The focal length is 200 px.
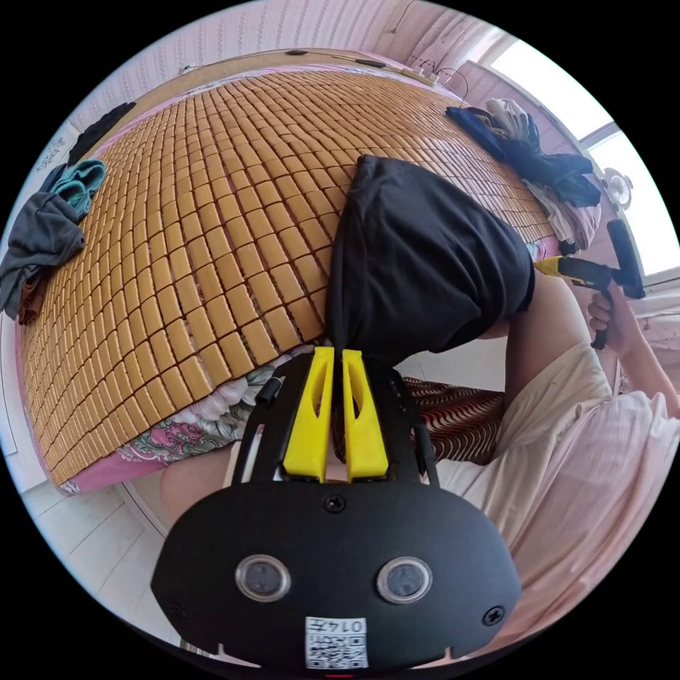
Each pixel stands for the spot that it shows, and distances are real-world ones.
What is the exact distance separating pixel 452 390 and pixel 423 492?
2.040ft

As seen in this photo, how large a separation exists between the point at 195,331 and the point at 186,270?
0.085 metres

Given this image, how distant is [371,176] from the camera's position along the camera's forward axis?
0.245m

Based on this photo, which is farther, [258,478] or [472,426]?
[472,426]

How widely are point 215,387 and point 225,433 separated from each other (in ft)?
0.233

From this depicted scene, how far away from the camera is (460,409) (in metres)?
0.405

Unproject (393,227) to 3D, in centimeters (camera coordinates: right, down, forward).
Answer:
(6.6, -15.6, 23.0)

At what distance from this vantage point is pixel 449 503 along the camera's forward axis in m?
0.044

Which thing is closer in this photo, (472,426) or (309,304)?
(309,304)

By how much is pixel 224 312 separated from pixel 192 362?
0.230ft

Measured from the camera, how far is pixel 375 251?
0.229 metres

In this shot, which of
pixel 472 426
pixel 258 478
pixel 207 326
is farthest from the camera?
pixel 472 426

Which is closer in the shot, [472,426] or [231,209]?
[231,209]

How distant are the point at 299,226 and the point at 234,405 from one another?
0.241 metres

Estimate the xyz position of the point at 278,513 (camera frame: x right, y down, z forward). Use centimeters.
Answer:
(-1.8, 4.7, 4.2)

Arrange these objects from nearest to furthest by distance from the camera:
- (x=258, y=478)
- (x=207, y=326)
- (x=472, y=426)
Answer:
(x=258, y=478) → (x=207, y=326) → (x=472, y=426)

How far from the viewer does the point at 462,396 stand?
0.496 meters

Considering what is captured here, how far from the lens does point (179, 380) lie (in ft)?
0.603

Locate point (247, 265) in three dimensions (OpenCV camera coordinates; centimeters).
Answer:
(-11.7, -9.7, 21.5)

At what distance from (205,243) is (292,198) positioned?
0.135 m

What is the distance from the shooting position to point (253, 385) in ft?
0.704

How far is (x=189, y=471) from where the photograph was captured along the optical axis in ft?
0.671

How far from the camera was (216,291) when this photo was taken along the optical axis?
20.5 centimetres
